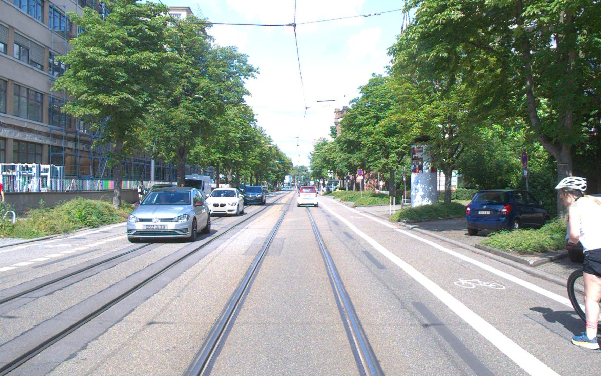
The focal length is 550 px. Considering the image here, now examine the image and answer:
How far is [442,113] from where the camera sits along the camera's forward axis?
26.6m

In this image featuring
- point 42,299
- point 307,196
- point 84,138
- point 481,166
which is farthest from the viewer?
point 84,138

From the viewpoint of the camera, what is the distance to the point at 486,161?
34.7 m

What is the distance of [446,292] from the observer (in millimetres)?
8072

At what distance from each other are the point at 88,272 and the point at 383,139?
36.5 meters

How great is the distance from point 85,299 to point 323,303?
3.15m

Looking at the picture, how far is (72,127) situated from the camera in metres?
53.1

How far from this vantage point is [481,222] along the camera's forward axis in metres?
17.6

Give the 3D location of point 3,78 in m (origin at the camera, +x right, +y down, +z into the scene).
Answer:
(-21.86, -7.69, 40.57)

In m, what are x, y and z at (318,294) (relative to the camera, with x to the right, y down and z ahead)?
(0.26, 1.44, 7.79)

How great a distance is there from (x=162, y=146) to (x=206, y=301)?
34.8 metres

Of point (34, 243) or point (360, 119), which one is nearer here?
point (34, 243)

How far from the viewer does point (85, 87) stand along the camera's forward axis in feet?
79.7

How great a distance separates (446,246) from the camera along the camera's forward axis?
1494 centimetres

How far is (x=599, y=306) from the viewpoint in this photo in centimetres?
546

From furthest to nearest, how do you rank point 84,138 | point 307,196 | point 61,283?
point 84,138 > point 307,196 > point 61,283

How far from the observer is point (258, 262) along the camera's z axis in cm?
1080

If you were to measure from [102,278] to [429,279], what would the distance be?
5399mm

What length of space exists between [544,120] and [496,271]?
11537mm

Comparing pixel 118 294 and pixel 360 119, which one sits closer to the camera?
pixel 118 294

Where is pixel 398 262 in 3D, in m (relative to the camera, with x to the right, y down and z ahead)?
(2.02, 1.47, 11.24)

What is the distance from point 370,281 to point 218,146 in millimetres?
43223

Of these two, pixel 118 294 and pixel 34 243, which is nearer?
pixel 118 294
